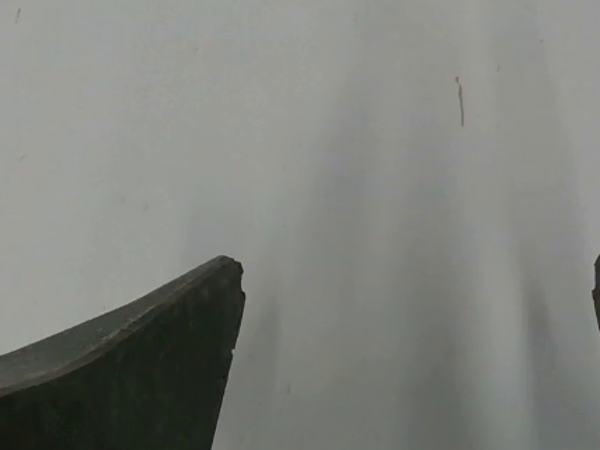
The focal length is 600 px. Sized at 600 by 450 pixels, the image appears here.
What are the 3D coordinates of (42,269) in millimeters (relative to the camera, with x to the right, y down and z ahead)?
(-103, 18, 272)

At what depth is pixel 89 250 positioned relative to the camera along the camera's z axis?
0.27m

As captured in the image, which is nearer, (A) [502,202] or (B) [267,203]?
(A) [502,202]

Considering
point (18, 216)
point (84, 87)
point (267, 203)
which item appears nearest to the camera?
point (267, 203)

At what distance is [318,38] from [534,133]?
0.11m

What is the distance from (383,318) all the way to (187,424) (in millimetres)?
110

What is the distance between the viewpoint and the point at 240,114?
27.9 centimetres

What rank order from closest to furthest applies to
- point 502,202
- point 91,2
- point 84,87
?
point 502,202 → point 84,87 → point 91,2

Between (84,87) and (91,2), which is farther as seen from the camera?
(91,2)

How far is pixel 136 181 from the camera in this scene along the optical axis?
0.28 metres

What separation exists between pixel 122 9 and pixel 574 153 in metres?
0.24

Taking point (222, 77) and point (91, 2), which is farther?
point (91, 2)

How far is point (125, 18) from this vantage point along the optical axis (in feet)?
1.07

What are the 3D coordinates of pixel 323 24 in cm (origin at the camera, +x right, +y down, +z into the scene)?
(1.2, -9.6, 28.9)

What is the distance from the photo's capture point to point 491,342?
20.4 centimetres

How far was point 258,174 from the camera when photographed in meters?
0.26

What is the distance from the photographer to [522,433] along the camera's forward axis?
0.621 feet

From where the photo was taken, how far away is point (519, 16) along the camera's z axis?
0.26m

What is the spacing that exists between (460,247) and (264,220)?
0.08 meters

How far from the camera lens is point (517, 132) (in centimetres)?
23.6

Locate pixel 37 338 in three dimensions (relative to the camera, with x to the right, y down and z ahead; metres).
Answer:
(-0.099, 0.044, 0.258)

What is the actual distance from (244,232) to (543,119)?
0.13 metres

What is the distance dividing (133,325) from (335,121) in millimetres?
175
